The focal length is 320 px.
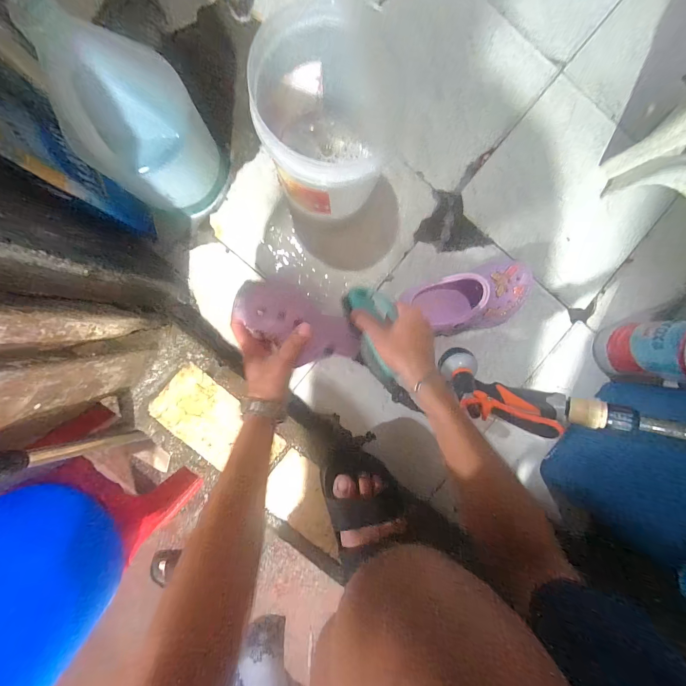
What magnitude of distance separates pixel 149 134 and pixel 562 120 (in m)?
0.644

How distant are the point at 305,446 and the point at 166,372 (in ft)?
0.794

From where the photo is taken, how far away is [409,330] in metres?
0.403

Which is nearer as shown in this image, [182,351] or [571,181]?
[182,351]

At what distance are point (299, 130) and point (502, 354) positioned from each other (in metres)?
0.481

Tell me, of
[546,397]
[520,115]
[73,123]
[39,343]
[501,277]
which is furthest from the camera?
[520,115]

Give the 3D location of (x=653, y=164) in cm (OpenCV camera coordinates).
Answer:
(47.1, -27.0, 48.5)

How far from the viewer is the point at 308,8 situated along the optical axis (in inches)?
12.64

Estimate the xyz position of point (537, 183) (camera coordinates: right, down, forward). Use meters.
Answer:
(0.335, -0.275, 0.550)

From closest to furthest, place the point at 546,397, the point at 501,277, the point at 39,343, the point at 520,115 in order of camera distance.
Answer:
the point at 39,343 → the point at 546,397 → the point at 501,277 → the point at 520,115

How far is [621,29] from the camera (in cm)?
54.6

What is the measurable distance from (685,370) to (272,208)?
64.0cm

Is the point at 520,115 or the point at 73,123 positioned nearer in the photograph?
the point at 73,123

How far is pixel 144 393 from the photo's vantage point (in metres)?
0.485

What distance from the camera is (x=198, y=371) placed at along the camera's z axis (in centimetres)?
49.2

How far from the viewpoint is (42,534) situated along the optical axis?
0.537m

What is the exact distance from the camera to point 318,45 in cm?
36.1

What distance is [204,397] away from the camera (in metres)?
0.494

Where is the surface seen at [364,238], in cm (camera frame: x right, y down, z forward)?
(3.6, -17.6, 53.7)

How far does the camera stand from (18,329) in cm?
24.2

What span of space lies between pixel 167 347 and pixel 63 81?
12.44 inches

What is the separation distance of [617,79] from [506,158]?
241 mm

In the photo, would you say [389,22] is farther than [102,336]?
Yes
